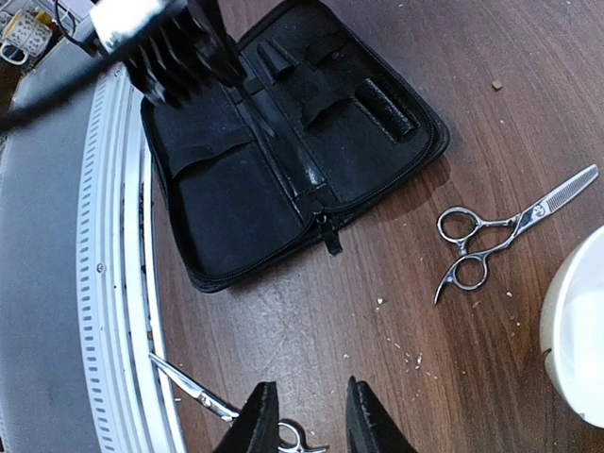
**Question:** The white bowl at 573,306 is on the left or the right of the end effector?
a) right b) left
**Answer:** a

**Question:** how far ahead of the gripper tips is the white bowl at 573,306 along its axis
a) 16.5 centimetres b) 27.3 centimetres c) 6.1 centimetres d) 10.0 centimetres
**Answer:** c

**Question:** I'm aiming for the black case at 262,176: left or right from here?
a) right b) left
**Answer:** b

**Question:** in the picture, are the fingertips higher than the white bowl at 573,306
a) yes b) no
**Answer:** b

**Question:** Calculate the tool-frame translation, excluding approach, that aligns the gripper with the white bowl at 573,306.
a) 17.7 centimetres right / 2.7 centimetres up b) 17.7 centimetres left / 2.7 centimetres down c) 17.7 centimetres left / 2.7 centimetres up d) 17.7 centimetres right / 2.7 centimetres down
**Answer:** d

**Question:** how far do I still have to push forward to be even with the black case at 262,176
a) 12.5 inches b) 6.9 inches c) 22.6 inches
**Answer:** b

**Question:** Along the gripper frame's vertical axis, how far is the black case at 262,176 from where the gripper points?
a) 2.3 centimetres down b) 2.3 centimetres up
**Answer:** b

